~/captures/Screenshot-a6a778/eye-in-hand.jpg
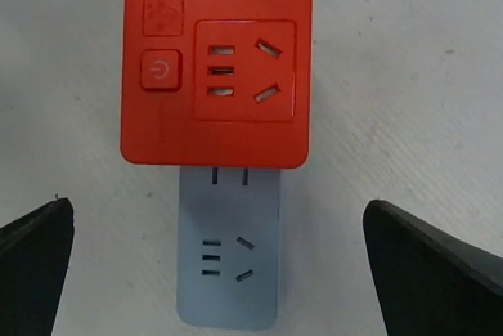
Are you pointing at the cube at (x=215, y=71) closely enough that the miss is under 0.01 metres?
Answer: No.
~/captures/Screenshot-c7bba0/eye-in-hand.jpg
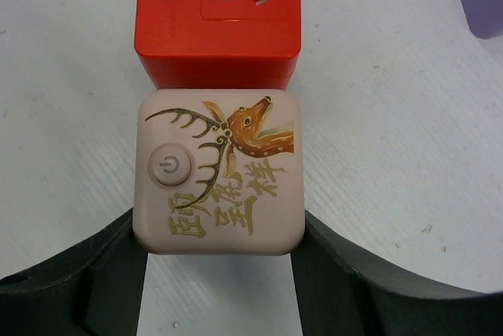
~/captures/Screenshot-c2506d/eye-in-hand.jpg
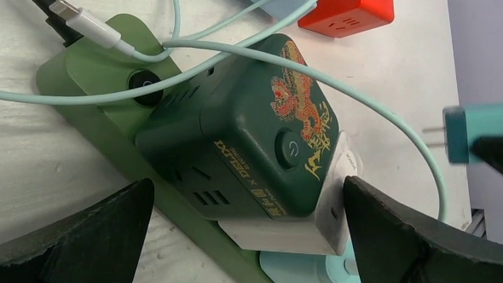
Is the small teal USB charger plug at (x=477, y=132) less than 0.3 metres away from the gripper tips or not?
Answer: Yes.
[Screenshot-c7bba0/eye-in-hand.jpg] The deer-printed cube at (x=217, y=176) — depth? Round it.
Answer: The distance between the lens and the deer-printed cube at (x=217, y=176) is 0.11 metres.
